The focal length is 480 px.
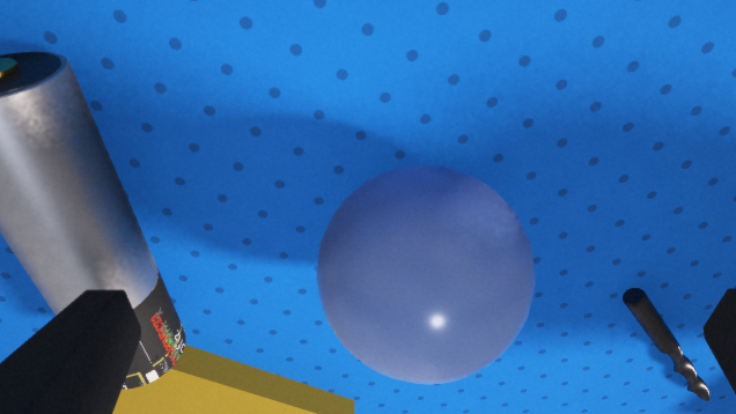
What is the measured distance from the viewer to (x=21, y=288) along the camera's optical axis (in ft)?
0.380

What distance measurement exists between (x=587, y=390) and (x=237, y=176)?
0.131 metres

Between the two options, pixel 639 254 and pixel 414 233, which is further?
pixel 639 254

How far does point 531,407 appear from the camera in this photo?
160mm

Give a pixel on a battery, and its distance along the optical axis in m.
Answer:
(74, 206), 0.080 m

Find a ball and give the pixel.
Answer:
(425,274)

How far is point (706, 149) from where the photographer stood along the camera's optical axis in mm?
100

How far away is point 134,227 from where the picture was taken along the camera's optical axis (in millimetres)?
94

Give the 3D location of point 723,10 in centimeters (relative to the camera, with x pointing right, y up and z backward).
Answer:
(6.1, 3.4, -8.2)

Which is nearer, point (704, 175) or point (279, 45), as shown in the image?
point (279, 45)

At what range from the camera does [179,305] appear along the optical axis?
12.2 centimetres

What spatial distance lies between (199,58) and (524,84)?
59 mm

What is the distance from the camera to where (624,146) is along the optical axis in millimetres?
98

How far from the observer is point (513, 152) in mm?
98

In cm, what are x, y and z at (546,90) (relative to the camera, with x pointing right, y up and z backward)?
(3.4, 2.2, -9.0)

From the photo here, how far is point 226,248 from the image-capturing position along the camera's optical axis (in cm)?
11.1

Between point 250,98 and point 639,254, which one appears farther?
point 639,254

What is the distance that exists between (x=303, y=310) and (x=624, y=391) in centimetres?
11.0

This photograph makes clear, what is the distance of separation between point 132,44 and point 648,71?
93 millimetres
